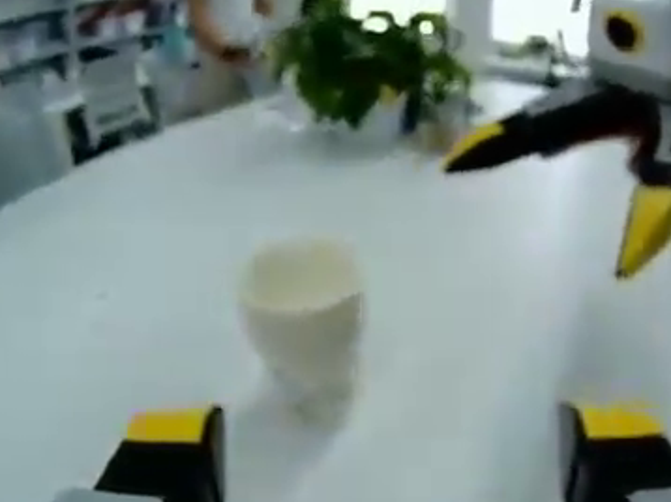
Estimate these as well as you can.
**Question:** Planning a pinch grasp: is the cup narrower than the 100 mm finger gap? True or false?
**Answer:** true

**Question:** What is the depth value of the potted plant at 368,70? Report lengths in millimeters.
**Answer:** 663

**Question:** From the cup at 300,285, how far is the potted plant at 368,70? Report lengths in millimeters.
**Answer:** 531

